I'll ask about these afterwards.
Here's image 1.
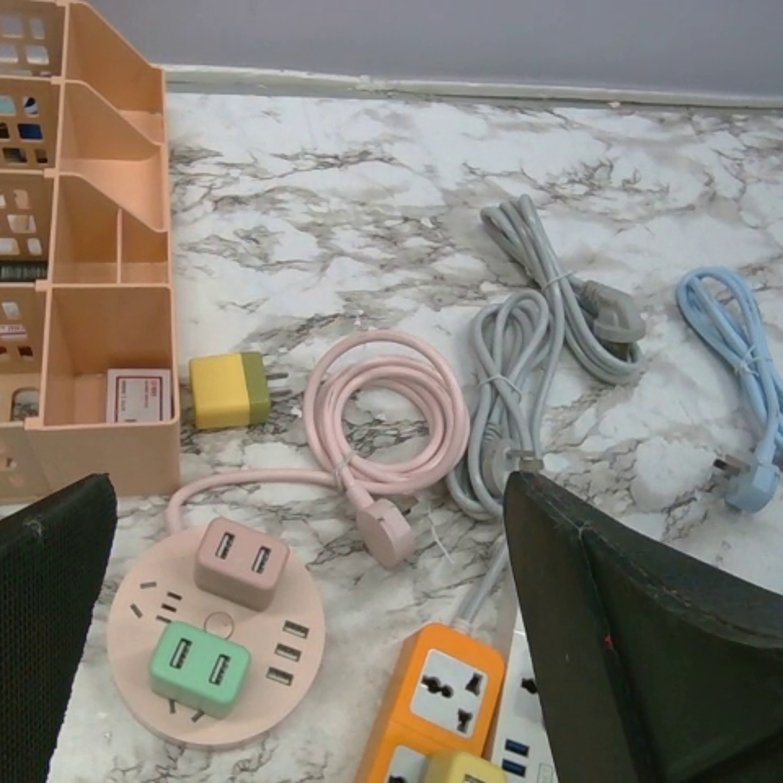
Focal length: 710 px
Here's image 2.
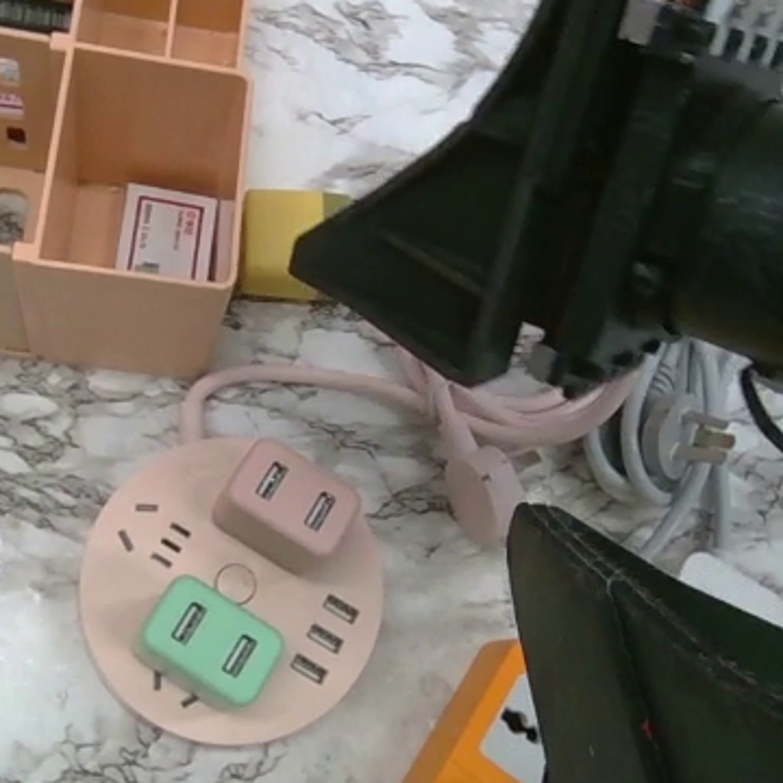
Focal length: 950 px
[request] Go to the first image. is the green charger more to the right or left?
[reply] left
